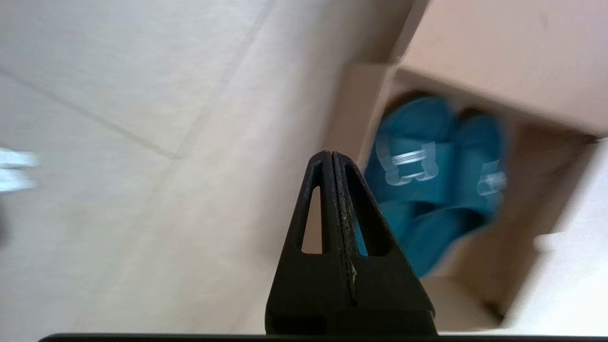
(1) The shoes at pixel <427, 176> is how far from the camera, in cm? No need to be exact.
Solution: I'd estimate 40 centimetres.
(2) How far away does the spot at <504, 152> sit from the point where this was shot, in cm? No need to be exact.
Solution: Roughly 50 centimetres from the viewpoint.
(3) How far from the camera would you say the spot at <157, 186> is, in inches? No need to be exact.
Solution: 15 inches, roughly.
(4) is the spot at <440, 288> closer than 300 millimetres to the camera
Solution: No.
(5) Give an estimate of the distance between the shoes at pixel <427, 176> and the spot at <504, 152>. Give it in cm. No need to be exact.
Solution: Approximately 20 centimetres.
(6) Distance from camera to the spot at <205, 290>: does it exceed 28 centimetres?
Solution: Yes.
